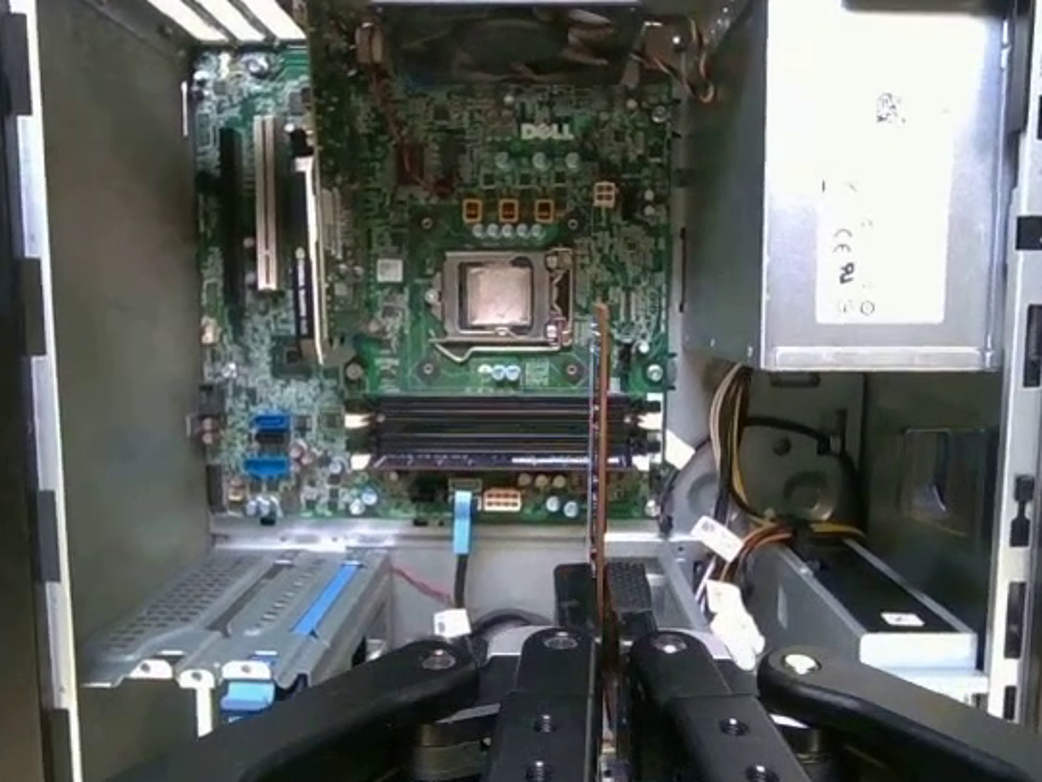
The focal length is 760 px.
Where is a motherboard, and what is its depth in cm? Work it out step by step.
Pixel: (411, 247)
Edge pixels: (201, 278), (669, 278)
Apparent size = 669 − 201 = 468 px
True size ≈ 24.2 cm
Distance from the camera = focal length × true size ÷ apparent size = 760 × 24.2 ÷ 468 = 39.3 cm
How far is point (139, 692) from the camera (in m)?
0.27
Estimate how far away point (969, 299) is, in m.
0.25
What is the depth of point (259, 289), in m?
0.38
